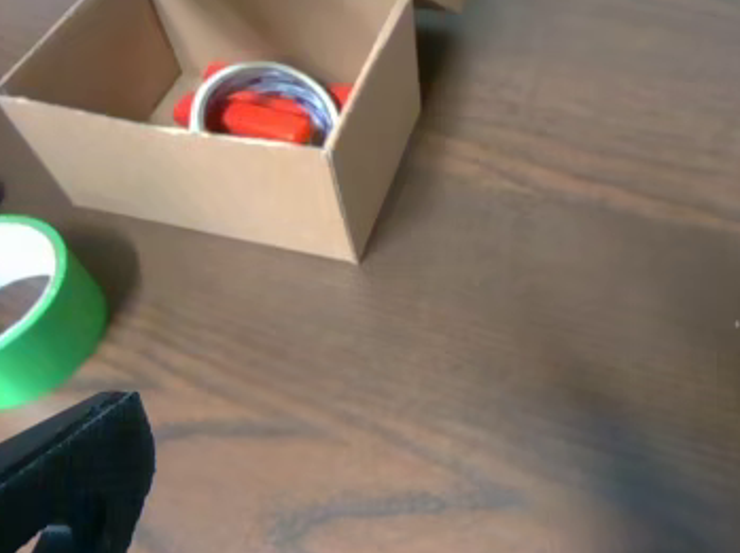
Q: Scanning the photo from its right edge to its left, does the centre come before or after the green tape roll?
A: before
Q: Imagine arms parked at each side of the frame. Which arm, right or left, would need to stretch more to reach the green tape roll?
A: right
